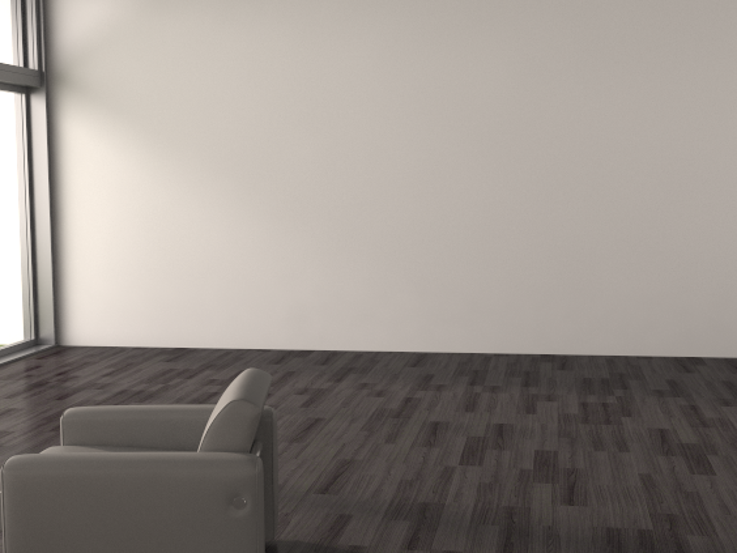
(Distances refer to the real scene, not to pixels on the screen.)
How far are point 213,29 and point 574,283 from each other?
3.57 m

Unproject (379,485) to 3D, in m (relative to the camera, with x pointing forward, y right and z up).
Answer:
(5.36, 0.05, -0.97)

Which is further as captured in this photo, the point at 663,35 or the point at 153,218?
the point at 153,218

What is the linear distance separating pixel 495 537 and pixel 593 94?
17.2ft

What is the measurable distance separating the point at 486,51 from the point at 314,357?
2756 mm

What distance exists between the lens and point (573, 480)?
546 centimetres

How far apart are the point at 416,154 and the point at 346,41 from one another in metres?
1.07

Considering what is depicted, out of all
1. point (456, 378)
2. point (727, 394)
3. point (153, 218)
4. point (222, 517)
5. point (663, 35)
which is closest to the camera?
point (222, 517)

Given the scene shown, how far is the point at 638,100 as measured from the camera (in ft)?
29.6

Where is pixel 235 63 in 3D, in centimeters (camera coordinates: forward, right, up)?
(949, -109, 175)

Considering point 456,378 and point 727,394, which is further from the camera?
point 456,378

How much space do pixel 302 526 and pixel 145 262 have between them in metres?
5.41

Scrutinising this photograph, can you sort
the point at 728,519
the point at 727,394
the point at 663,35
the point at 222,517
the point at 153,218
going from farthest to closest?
the point at 153,218, the point at 663,35, the point at 727,394, the point at 728,519, the point at 222,517

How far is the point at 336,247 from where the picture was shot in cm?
949

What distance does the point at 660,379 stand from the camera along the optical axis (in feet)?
26.7

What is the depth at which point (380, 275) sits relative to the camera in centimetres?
945

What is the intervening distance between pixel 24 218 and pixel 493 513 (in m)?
6.11

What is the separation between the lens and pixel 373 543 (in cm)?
451

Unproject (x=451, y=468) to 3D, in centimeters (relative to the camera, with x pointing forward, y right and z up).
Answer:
(567, 40, -94)

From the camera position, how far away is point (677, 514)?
4.92 meters

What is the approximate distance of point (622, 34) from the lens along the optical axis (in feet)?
29.6

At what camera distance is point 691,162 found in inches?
355
